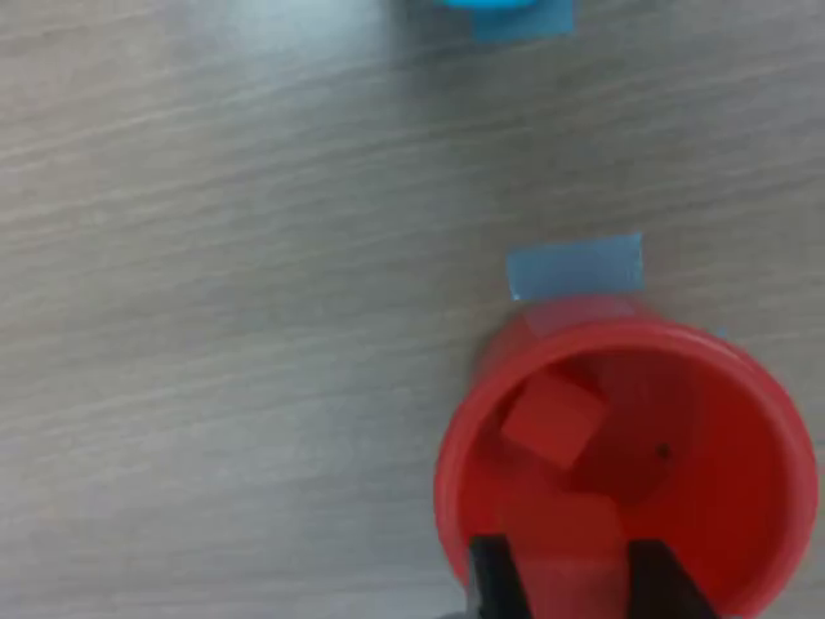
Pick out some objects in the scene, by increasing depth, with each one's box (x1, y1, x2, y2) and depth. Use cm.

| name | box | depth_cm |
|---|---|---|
| red cup | [434, 295, 817, 616] | 23.9 |
| blue tape | [507, 233, 645, 300] | 26.1 |

